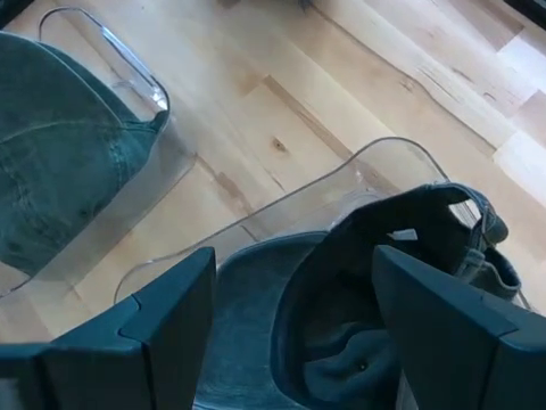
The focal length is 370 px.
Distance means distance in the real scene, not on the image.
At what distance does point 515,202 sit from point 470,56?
0.523ft

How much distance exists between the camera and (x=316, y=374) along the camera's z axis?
0.980 feet

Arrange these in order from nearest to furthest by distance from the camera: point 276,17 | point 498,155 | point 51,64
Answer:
point 51,64 → point 498,155 → point 276,17

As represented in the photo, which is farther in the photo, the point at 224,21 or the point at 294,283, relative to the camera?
the point at 224,21

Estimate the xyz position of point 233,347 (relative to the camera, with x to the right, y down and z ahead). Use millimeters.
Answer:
(-35, 127, 328)

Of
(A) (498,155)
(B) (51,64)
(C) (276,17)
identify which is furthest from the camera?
(C) (276,17)

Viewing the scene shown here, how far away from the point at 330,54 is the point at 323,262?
0.232 metres

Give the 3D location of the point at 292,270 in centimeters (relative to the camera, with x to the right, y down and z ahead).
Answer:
(1.8, 6.0, 33.9)

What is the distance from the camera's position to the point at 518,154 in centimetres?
36.5

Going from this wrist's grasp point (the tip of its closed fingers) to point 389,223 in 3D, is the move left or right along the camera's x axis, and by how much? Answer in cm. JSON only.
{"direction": "right", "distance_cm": 8.9}

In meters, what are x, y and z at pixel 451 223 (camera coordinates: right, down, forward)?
(0.125, 0.013, 0.262)

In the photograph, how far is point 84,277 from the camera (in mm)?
389

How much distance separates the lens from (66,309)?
385 mm

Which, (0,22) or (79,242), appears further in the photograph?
(0,22)

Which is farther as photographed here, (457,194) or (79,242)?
(79,242)

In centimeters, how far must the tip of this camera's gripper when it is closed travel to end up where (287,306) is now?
23.0

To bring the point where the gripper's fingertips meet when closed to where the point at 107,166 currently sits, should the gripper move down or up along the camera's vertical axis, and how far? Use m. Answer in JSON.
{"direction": "up", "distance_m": 0.053}

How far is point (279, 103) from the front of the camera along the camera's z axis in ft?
1.328

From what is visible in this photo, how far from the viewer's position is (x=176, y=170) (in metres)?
0.402

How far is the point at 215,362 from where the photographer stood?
32.5 cm

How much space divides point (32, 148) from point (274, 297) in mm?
246

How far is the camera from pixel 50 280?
39.3 centimetres

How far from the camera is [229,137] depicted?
0.403 m

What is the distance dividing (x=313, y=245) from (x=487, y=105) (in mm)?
232

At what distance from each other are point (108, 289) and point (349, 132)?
0.988ft

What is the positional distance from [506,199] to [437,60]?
160 mm

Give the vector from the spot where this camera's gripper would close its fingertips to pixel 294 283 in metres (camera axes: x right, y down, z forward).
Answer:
(0.010, 0.051, 0.224)
